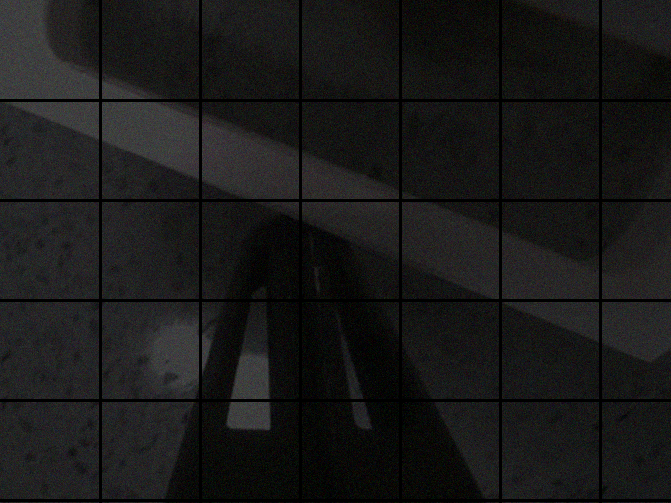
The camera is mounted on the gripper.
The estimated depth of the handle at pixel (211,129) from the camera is 0.12 metres.
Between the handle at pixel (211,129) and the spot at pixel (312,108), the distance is 0.03 metres.
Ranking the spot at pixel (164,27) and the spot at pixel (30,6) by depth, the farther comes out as the spot at pixel (164,27).
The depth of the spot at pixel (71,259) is 0.15 metres.
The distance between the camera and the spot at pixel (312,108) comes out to 0.15 metres.
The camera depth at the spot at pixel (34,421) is 0.16 metres.
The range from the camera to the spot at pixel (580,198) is 0.15 metres.
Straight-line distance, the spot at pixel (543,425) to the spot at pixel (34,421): 0.14 metres.
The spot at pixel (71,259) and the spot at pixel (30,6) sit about 0.06 metres from each other.
